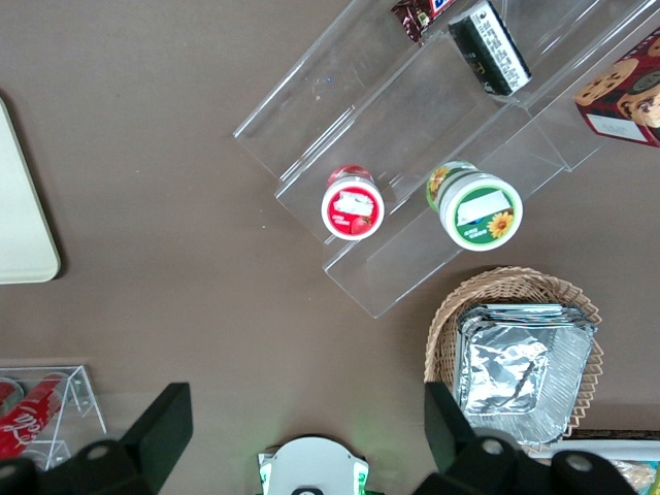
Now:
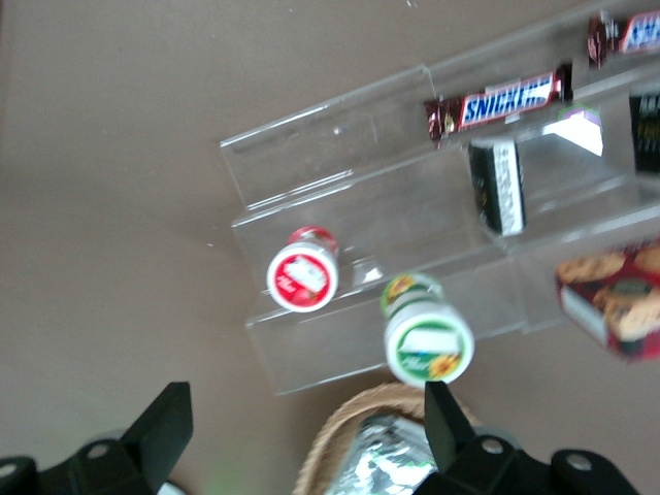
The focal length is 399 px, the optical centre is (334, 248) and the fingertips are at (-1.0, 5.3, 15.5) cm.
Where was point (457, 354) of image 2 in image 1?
[509, 207]
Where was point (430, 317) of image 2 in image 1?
[472, 187]
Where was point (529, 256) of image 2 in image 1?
[546, 100]
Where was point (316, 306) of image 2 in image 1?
[374, 228]
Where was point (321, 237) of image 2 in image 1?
[353, 171]
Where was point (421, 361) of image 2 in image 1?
[480, 227]
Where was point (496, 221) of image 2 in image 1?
[500, 81]
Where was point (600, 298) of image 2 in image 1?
[623, 101]
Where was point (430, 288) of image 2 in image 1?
[464, 167]
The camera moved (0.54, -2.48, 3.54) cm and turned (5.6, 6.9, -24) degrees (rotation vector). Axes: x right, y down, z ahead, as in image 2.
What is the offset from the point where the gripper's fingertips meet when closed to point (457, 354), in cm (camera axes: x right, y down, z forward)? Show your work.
Same point in image 1: (509, 207)
Lens distortion: small
With the camera's turn undone = (509, 207) rotated by (-5.6, -6.9, 24) degrees = (450, 308)
Parallax in y = 308 - 354 = -46 px
Pixels from centre = 308 - 248 = 60 px
Depth = (focal length · move down - pixels from centre · move ahead) / parallax = (399 · (-2.48) - 60 · 3.54) / (-46) = (-989.52 - 212.4) / (-46) = -1201.92 / (-46) = 26.1 cm
Right of the camera = (x - centre x) · depth / focal length = (457 - 334) · 26.1 / 399 = 8.0 cm
Down from the camera = (y - centre y) · depth / focal length = (354 - 248) · 26.1 / 399 = 6.9 cm
From the fingertips = (right, down, depth) - fingertips = (8.0, 6.9, 26.1) - (-1.0, 5.3, 15.5) = (9.0, 1.6, 10.6) cm
If I closed now, would that point be between the fingertips? no
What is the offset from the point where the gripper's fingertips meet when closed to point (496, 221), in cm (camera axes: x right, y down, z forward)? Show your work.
Same point in image 1: (500, 81)
Lens distortion: small
With the camera's turn undone = (500, 81) rotated by (-5.6, -6.9, 24) degrees = (485, 196)
Parallax in y = 196 - 221 = -25 px
Pixels from centre = 196 - 248 = -52 px
Depth = (focal length · move down - pixels from centre · move ahead) / parallax = (399 · (-2.48) - (-52) · 3.54) / (-25) = (-989.52 - (-184.08)) / (-25) = -805.44 / (-25) = 32.2 cm
Right of the camera = (x - centre x) · depth / focal length = (496 - 334) · 32.2 / 399 = 13.1 cm
Down from the camera = (y - centre y) · depth / focal length = (221 - 248) · 32.2 / 399 = -2.2 cm
From the fingertips = (right, down, depth) - fingertips = (13.1, -2.2, 32.2) - (-1.0, 5.3, 15.5) = (14.1, -7.5, 16.7) cm
If I closed now, would that point be between the fingertips? no
